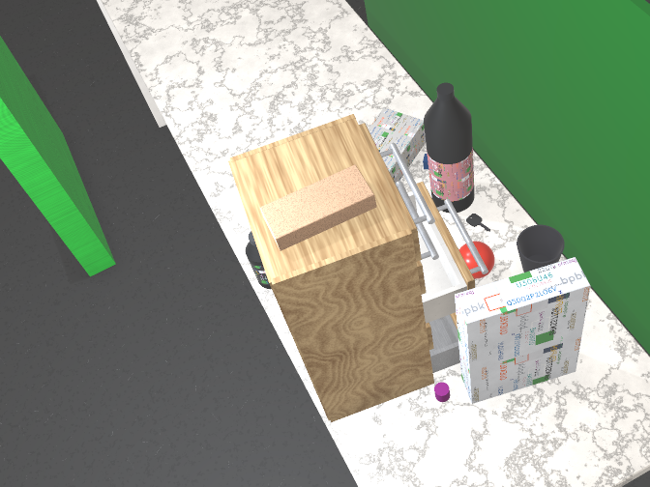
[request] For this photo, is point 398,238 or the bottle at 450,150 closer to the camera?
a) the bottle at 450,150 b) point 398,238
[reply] b) point 398,238
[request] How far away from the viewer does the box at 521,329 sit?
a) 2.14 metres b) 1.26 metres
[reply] b) 1.26 metres
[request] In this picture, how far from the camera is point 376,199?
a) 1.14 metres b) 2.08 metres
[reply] a) 1.14 metres
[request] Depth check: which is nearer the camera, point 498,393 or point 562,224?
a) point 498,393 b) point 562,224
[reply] a) point 498,393
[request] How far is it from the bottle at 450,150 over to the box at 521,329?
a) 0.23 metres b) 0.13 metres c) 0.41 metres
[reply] c) 0.41 metres
